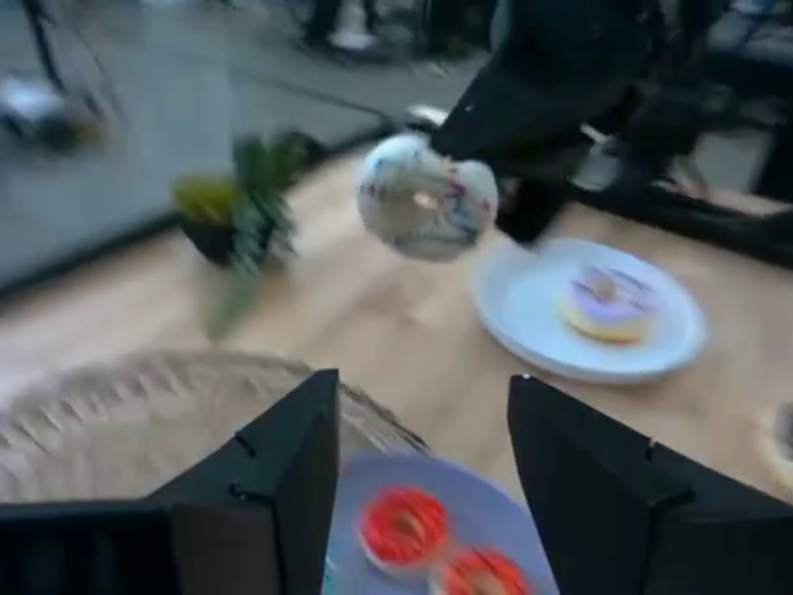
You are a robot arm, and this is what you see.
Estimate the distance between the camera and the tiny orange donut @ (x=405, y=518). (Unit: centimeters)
29.8cm
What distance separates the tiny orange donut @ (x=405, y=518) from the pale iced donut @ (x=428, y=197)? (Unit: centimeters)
19.4cm
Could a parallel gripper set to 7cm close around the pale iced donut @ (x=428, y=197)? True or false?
True
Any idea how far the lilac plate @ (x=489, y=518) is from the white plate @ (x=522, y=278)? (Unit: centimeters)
28.5cm
